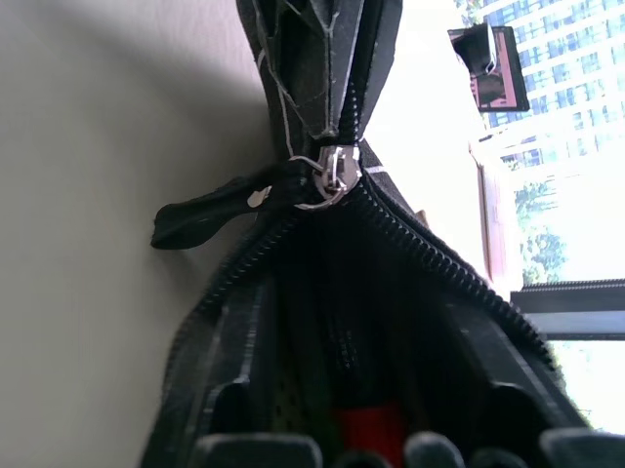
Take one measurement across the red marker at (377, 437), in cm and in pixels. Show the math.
Real size ≈ 1.2 cm
Endpoints: (345, 442), (406, 433)
Apparent size = √((406 - 345)² + (442 - 433)²) = 62 px
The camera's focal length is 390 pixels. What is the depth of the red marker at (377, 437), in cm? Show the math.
Depth = focal length × real size / apparent size = 390 × 1.2 / 62 = 7.5 cm
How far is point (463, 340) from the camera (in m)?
0.06
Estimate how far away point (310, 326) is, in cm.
8.4
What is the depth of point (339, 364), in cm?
8.3
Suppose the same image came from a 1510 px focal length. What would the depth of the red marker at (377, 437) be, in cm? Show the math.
Depth = focal length × real size / apparent size = 1510 × 1.2 / 62 = 29.2 cm
